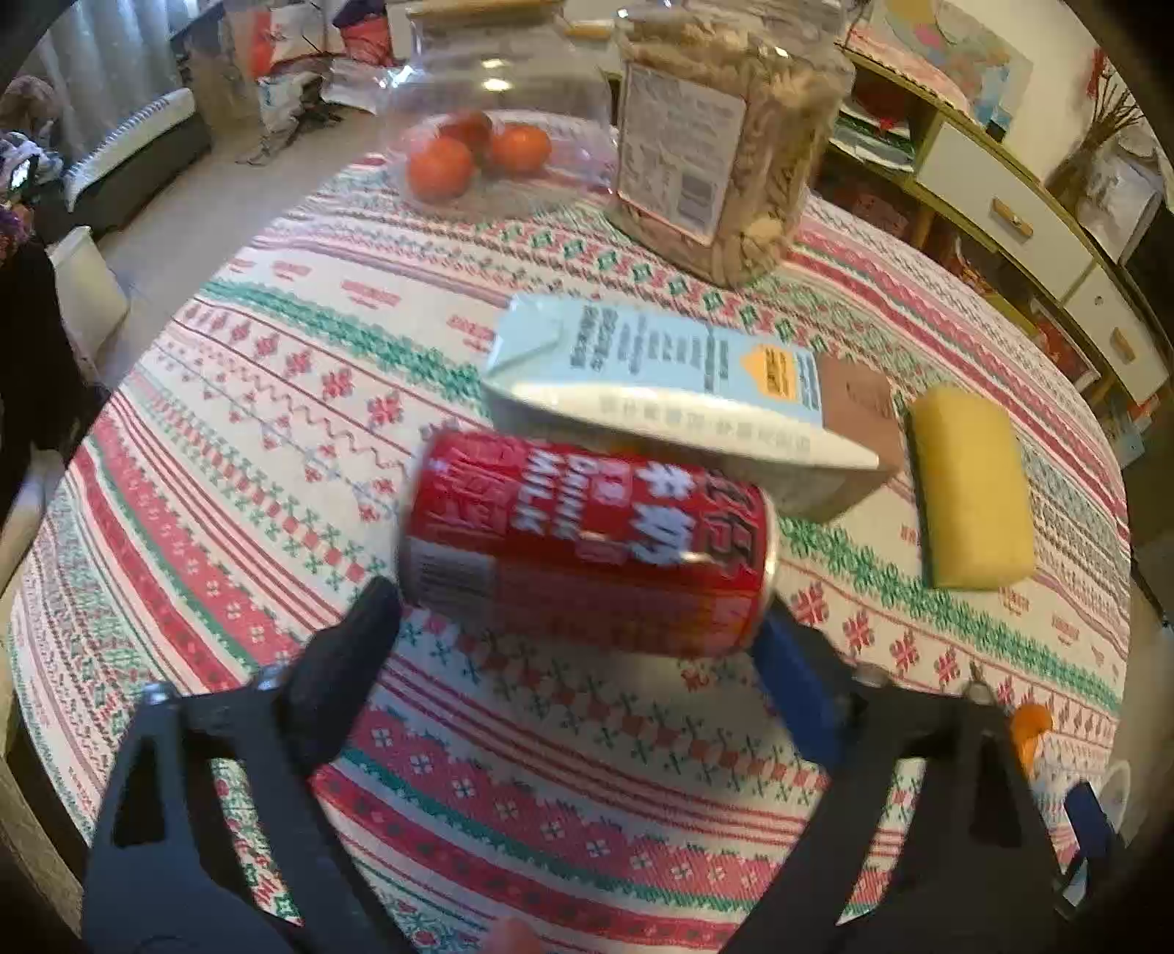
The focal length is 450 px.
For the shortest reach from an image edge to the yellow sponge, should the arm enter from the left or right edge? Format: JSON
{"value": "right"}
Would the right arm have the shorter reach to the yellow sponge, if arms stood at the photo's left and right edges? Format: JSON
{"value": "yes"}
